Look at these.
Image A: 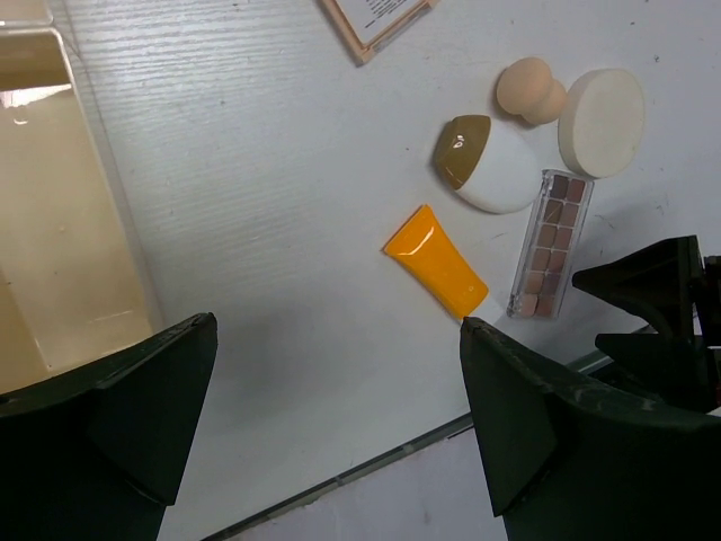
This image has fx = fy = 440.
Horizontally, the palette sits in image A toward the right.
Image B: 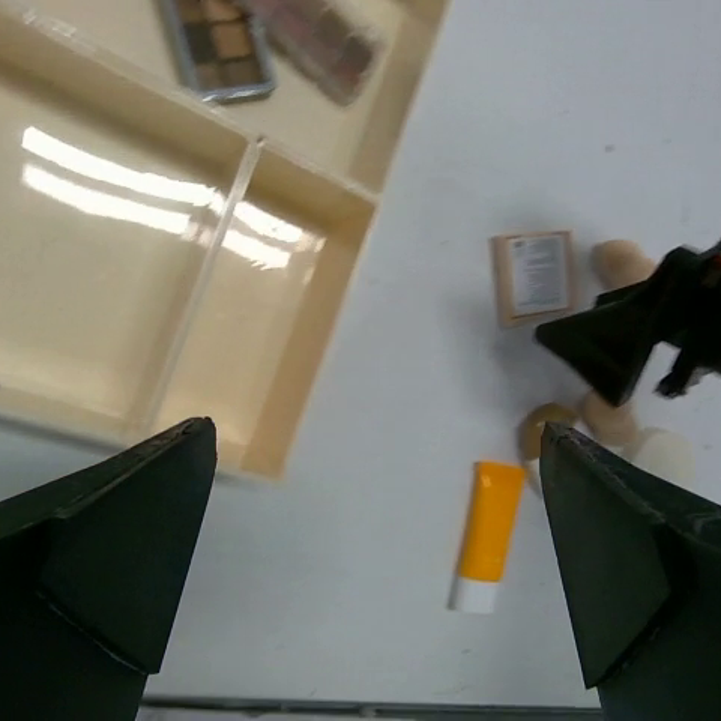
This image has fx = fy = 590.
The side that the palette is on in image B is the left.
